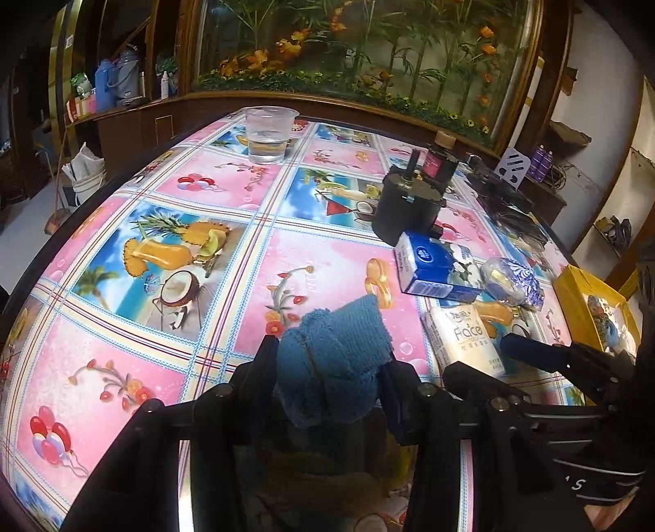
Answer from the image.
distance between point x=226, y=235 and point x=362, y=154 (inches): 12.4
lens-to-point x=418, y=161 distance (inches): 18.1
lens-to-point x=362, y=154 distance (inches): 16.3
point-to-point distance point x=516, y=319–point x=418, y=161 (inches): 15.0
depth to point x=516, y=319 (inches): 7.9
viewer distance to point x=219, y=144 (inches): 13.2
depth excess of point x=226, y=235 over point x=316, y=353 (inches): 4.5
